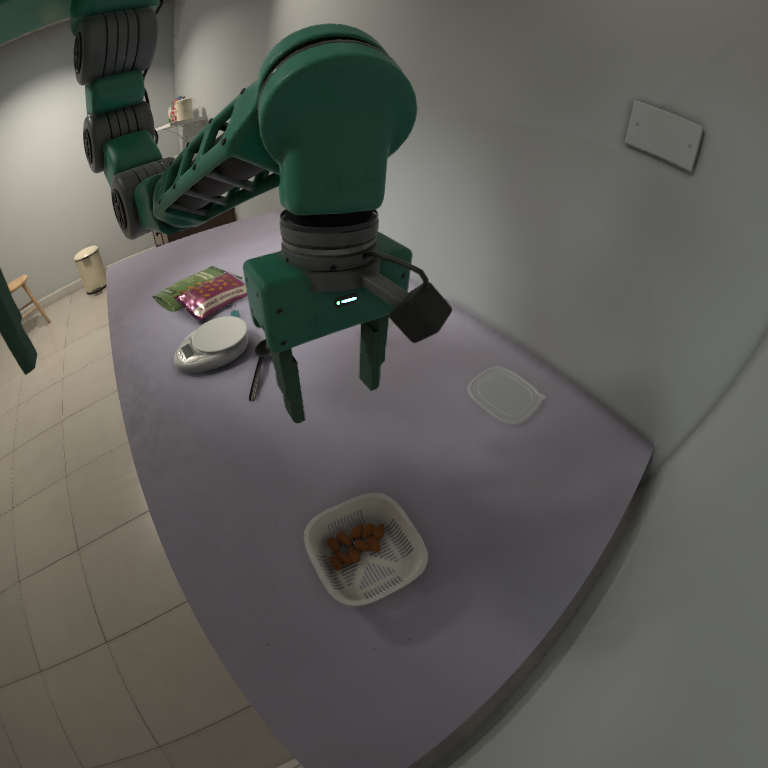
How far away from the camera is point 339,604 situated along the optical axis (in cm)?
32.9

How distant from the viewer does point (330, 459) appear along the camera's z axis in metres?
0.468

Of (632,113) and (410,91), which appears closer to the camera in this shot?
(410,91)

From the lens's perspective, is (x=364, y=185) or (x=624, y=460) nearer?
(x=364, y=185)

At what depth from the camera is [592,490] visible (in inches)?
17.52

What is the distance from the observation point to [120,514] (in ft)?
3.380

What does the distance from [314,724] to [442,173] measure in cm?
90.5

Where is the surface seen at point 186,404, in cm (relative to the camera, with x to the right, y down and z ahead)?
(-32.9, 3.4, 51.5)

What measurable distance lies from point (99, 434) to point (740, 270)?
2.165m

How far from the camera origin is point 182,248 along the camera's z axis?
0.980 meters

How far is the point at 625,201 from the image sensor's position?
1.275 feet

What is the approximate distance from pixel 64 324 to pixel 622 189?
325.9cm

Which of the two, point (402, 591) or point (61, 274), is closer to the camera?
point (402, 591)

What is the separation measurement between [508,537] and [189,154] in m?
0.543

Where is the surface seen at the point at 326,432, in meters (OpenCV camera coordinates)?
(-0.084, 0.071, 0.500)

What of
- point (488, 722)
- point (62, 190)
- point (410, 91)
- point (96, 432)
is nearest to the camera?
point (410, 91)

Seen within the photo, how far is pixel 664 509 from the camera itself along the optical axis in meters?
0.358

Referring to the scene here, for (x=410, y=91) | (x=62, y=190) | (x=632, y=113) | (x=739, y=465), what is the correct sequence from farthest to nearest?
(x=62, y=190)
(x=632, y=113)
(x=739, y=465)
(x=410, y=91)

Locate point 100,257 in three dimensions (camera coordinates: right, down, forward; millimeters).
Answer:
(-2430, -1084, 2138)

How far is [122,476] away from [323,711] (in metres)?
1.392

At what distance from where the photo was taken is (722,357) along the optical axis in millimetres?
353

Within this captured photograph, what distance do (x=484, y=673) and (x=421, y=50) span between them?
103.1cm

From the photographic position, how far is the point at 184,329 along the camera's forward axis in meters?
0.658
